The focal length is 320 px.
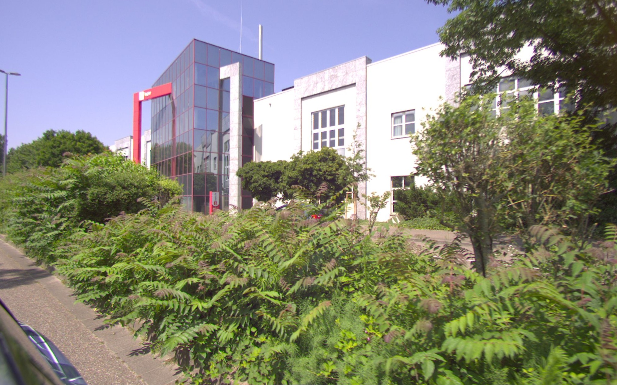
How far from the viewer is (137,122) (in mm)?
43206

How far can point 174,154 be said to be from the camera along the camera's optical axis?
37762mm

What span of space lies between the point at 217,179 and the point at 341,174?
667 inches

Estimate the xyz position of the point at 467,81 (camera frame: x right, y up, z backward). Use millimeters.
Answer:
(1239, 806, -2421)

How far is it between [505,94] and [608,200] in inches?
508

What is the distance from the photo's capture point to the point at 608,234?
11699 millimetres

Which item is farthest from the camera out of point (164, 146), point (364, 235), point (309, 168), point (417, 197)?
point (164, 146)

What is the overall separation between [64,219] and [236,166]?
26945 millimetres

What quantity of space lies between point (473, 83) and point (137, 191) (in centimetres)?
703

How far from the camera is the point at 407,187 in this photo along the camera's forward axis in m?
20.5

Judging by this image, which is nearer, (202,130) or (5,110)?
(5,110)

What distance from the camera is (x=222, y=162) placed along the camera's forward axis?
3557cm

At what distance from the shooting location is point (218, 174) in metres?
34.7

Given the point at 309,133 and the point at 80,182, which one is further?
the point at 309,133

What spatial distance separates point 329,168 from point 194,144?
17451 mm

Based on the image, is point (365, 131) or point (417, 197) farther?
point (365, 131)

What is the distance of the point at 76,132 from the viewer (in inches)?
1986

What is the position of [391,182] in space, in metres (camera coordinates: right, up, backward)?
(7.10, 0.72, -25.84)

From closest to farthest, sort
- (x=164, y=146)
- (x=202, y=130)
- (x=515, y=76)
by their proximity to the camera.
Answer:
(x=515, y=76) < (x=202, y=130) < (x=164, y=146)

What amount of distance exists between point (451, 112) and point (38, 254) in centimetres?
886

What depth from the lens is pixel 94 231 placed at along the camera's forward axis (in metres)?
6.76

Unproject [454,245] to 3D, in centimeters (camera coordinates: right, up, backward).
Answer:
(552, -193, -1177)

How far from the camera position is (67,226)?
653 centimetres
